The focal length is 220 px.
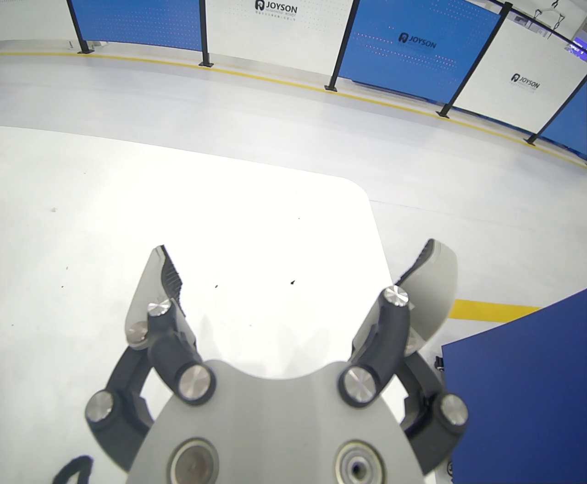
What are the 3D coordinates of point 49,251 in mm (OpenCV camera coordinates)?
(-280, 20, 251)

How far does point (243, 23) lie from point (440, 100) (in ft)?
7.484

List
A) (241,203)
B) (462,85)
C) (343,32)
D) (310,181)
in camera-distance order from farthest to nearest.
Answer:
(462,85) > (343,32) > (310,181) > (241,203)

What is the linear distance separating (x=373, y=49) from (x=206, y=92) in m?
1.705

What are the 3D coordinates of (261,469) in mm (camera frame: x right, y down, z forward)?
(-4, 51, 44)

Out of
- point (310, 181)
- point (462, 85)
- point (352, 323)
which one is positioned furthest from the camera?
point (462, 85)

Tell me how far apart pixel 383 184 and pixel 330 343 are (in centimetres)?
149.5

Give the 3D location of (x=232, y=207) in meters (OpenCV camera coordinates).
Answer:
(-0.078, -0.040, 0.339)

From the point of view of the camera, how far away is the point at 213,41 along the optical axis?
2.122m

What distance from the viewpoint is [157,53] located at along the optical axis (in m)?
2.250

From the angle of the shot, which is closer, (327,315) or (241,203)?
(327,315)

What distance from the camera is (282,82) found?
229.7cm

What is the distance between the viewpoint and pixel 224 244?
0.297m

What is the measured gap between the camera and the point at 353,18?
1.897 m

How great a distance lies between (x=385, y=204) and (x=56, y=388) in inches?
59.59

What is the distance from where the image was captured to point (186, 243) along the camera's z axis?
0.288 metres

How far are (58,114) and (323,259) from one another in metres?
2.169

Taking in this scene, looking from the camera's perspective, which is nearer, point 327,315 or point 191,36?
point 327,315

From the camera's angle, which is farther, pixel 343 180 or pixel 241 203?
pixel 343 180

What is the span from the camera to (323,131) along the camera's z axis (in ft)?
5.908

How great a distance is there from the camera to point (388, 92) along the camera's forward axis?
2482 mm

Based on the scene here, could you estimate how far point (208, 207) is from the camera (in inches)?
13.05

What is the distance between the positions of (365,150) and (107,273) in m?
1.861
